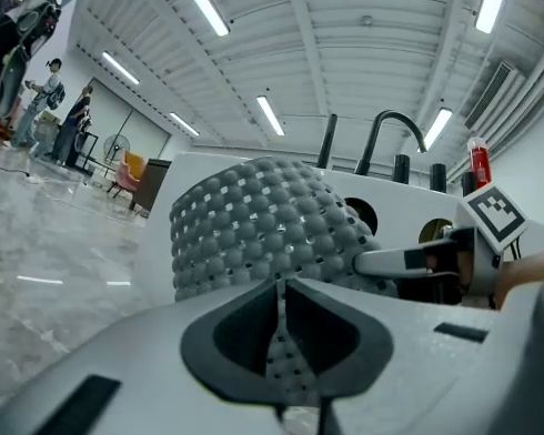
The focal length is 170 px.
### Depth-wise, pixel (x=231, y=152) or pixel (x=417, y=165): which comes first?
Pixel (x=417, y=165)

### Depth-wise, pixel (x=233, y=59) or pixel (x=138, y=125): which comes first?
Pixel (x=233, y=59)

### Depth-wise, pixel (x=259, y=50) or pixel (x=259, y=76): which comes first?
Pixel (x=259, y=50)

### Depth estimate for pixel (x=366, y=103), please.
2.3 m

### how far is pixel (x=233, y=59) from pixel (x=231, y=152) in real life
3.5 m

